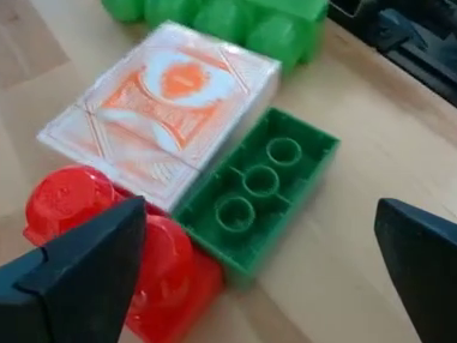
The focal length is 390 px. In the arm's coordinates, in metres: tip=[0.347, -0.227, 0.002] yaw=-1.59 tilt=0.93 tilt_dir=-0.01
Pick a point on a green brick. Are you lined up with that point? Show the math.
Green brick: at (235, 214)
Going straight down, the gripper lands at: (265, 235)
Offset right in the picture ≈ -0.009 m
Offset up in the picture ≈ 0.008 m
Picture right, in the arm's axes = (cos(yaw), sin(yaw)) = (cos(-1.59), sin(-1.59)) = (-0.019, -1.000)
Picture up, in the arm's axes = (-sin(yaw), cos(yaw)) = (1.000, -0.019)
Move = offset right · picture right + offset up · picture up = -0.009 · (-0.019, -1.000) + 0.008 · (1.000, -0.019) = (0.008, 0.009) m
Goal = tip + move = (0.347, -0.227) + (0.008, 0.009) = (0.355, -0.218) m
Distance to move = √(0.008² + 0.009²) = 0.012 m
Lined up (within 0.02 m)? 0.012 < 0.02, so yes
